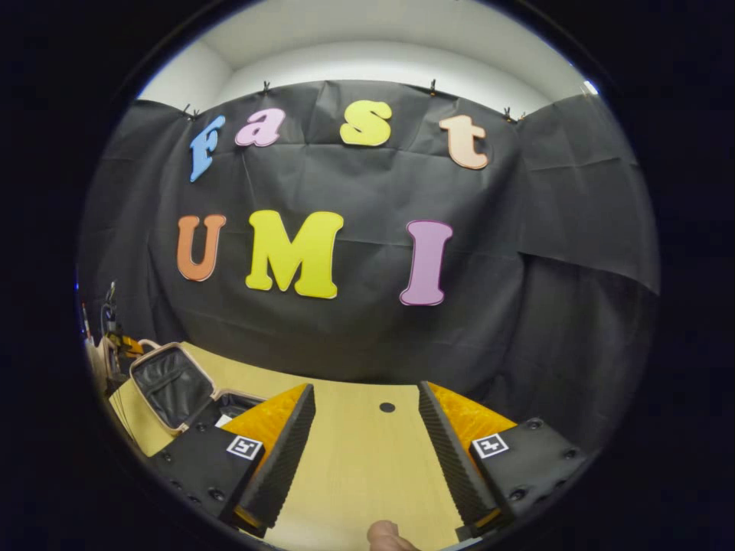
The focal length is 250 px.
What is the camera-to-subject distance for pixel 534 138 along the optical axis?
69.6 cm

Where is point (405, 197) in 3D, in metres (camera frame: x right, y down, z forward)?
(0.129, -0.305, 0.774)

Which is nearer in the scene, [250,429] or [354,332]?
[250,429]

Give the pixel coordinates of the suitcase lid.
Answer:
(164, 386)

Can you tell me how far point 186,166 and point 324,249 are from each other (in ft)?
3.008

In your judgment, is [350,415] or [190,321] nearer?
[350,415]

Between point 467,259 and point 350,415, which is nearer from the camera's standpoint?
point 350,415

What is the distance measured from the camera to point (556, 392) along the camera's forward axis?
0.538 meters

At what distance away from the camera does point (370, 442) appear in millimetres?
503

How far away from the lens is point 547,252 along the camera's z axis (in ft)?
2.283

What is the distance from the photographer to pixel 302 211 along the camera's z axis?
76.5 cm

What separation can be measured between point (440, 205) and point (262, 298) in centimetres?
72.2

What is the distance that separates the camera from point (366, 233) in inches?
30.26

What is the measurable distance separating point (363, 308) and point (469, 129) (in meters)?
0.934

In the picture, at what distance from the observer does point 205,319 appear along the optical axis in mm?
843

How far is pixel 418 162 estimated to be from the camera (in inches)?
30.35

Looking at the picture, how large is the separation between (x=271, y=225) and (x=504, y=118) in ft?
3.973

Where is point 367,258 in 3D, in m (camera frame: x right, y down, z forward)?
(0.001, -0.063, 0.769)
